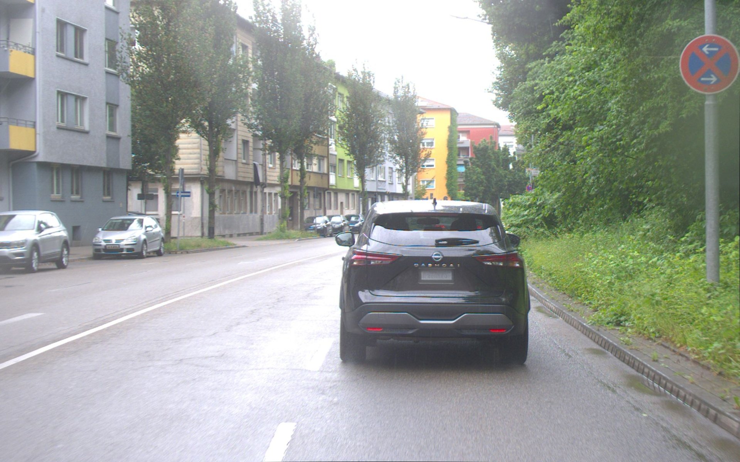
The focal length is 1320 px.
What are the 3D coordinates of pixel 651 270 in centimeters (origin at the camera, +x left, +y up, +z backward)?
(-368, -57, -1710)

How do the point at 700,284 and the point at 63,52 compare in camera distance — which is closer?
the point at 700,284

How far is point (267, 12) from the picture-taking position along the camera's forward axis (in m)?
74.6

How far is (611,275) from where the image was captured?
17.8 m

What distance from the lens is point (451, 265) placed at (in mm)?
11641

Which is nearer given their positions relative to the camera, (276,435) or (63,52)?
(276,435)

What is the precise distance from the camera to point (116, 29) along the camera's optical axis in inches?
2175

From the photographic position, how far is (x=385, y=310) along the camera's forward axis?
11705 millimetres

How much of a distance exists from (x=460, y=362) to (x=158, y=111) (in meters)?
41.3

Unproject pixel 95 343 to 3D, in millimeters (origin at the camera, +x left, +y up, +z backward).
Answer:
(3012, -1296, -14622)

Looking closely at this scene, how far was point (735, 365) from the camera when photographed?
10.7 metres

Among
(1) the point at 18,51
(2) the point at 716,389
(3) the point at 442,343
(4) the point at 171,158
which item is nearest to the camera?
(2) the point at 716,389

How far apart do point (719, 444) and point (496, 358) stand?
296 centimetres

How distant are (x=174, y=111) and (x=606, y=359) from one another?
38.0 meters

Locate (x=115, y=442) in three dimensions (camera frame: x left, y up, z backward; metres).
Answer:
(1.66, -1.41, -8.68)

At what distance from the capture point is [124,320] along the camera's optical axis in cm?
1761

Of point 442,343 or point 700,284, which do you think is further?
point 700,284

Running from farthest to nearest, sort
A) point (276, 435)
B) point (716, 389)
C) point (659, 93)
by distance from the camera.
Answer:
point (659, 93), point (716, 389), point (276, 435)

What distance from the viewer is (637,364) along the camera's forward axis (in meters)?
13.0

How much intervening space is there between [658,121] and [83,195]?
112 feet

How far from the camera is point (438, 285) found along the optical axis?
1166 cm

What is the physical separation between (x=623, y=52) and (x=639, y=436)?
14.4 metres

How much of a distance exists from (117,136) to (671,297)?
43820mm
